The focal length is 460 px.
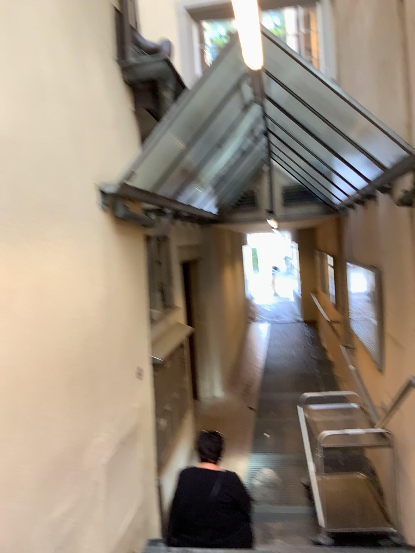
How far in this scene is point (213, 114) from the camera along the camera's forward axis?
310 centimetres

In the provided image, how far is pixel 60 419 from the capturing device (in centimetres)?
208

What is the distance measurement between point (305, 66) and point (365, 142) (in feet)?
1.97

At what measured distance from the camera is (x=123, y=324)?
114 inches

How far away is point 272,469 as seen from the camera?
448cm

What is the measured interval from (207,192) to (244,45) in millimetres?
1820

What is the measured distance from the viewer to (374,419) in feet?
12.2

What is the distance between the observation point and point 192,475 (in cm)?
285

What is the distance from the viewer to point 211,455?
2945 millimetres

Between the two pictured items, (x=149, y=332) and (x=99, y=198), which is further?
(x=149, y=332)

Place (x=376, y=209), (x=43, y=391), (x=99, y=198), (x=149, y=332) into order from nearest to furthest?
(x=43, y=391) → (x=99, y=198) → (x=149, y=332) → (x=376, y=209)

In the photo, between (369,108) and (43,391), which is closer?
(43,391)

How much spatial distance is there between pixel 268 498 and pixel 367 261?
238 centimetres

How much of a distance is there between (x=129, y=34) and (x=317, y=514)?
374 cm

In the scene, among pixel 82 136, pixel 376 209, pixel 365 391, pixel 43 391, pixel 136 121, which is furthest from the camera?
pixel 365 391

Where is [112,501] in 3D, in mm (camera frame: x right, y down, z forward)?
(-541, 1278, 2602)

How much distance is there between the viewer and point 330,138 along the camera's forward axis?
10.0 ft

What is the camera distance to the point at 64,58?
7.41 ft

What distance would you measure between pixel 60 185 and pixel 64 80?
53 cm

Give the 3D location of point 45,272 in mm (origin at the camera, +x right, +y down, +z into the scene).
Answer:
(-713, -12, 2018)

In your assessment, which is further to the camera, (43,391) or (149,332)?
(149,332)

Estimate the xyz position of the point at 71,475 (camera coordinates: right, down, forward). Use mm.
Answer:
(-638, 934, 2148)

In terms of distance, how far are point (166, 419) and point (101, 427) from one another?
5.63ft
